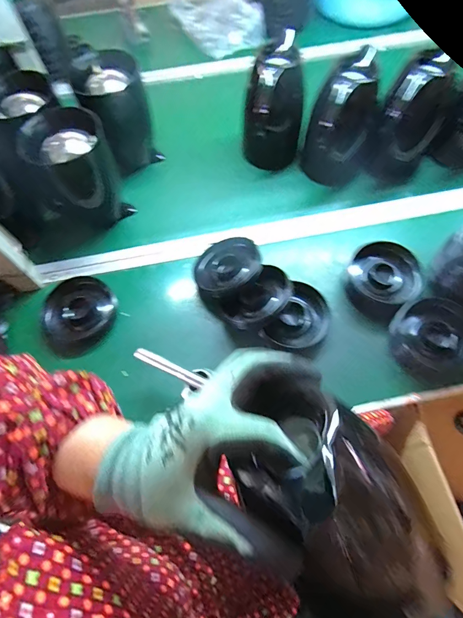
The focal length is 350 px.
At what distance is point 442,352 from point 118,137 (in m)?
0.682

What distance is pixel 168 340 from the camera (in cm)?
59.8

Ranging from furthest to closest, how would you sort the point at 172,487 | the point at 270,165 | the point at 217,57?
the point at 217,57 > the point at 270,165 > the point at 172,487

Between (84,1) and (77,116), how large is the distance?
46.01 inches

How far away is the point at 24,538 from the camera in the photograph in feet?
0.720

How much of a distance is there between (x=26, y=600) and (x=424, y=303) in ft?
1.963

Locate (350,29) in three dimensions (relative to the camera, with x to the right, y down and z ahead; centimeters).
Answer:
(33.1, -77.9, 96.4)

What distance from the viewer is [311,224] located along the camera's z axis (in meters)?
0.693

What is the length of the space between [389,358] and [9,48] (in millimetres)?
1049

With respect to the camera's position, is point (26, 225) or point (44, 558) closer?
point (44, 558)

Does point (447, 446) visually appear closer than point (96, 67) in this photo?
No

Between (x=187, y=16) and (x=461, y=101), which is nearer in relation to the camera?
(x=461, y=101)

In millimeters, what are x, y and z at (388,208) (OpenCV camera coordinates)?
(312, -199, 686)

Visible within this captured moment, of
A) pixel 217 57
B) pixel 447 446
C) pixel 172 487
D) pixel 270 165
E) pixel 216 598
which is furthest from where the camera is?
pixel 447 446

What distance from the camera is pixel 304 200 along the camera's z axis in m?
0.724

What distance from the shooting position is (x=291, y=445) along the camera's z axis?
21.8 centimetres

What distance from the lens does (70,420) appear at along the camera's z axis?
0.257 meters

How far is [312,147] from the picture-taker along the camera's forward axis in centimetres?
70.4

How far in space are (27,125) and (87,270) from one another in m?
0.251

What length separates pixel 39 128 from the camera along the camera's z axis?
0.577 meters

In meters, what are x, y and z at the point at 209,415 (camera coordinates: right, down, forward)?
(-0.014, 0.069, 0.224)

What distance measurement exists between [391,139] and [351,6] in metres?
0.547

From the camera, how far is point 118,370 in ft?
1.866
